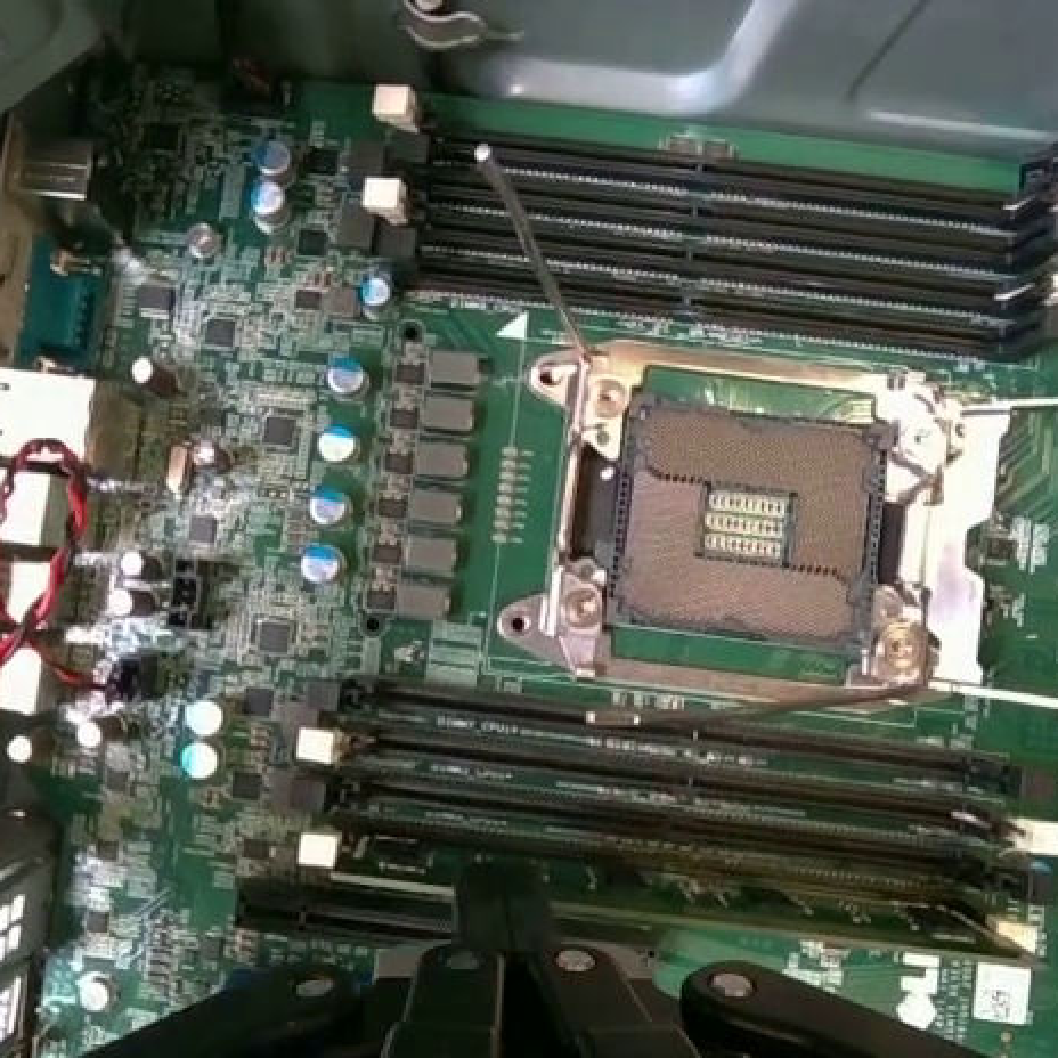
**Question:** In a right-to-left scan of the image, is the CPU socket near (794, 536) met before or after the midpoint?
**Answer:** before

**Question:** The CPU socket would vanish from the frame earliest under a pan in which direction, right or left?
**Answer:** left

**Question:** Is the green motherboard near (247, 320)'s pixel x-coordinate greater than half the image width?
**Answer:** no

